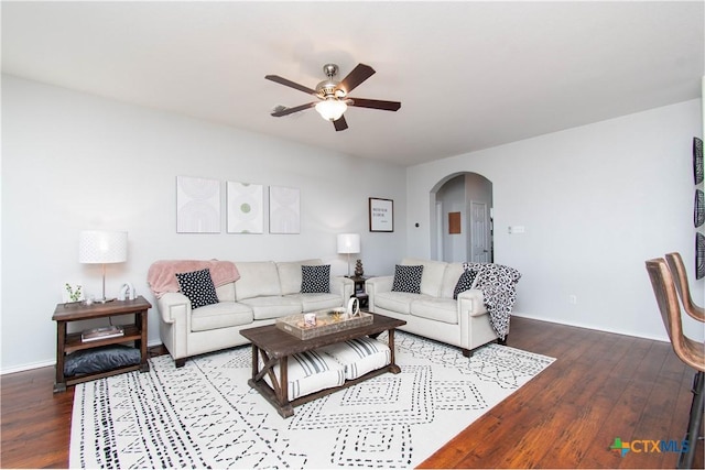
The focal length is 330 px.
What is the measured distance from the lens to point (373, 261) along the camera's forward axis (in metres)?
6.07

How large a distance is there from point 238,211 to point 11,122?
2.21 metres

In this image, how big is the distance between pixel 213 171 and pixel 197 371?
7.91 ft

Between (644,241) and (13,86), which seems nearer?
(13,86)

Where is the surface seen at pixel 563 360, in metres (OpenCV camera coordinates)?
(2.02, 1.20, 3.13)

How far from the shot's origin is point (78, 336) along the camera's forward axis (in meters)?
2.94

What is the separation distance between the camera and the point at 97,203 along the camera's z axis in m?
3.38

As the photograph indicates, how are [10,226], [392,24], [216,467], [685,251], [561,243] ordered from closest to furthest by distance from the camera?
[216,467] < [392,24] < [10,226] < [685,251] < [561,243]

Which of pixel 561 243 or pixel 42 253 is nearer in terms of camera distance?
pixel 42 253

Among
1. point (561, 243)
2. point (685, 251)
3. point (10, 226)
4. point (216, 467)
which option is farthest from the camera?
point (561, 243)

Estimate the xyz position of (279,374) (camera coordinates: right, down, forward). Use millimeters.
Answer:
(-522, 998, 2332)

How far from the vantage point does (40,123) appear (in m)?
3.10

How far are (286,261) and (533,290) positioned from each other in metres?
3.63

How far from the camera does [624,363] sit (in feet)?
9.97

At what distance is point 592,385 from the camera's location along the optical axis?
2.59m

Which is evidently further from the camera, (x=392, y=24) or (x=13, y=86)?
(x=13, y=86)

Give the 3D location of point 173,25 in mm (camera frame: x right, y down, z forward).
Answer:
(-1227, -1435, 2242)

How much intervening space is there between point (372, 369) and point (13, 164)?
3718 mm

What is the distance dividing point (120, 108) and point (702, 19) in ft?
16.5

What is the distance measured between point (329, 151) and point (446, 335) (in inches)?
134

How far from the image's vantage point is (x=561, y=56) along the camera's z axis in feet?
8.68

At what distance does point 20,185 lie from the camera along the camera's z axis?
3.01 meters

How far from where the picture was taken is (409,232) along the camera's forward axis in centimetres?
669
